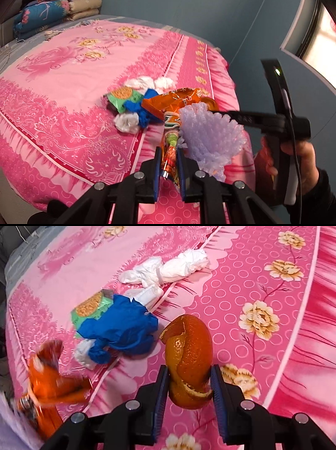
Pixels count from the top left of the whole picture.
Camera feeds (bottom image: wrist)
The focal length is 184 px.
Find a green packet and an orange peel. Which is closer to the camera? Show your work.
Green packet: at (90, 308), depth ≈ 23.0 cm
Orange peel: at (188, 356), depth ≈ 11.5 cm
Compare the depths: 11.5 < 23.0
Closer: orange peel
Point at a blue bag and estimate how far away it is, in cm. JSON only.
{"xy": [123, 326], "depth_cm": 19.7}
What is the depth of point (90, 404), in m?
0.197
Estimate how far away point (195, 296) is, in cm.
24.9
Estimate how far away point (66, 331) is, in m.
0.282
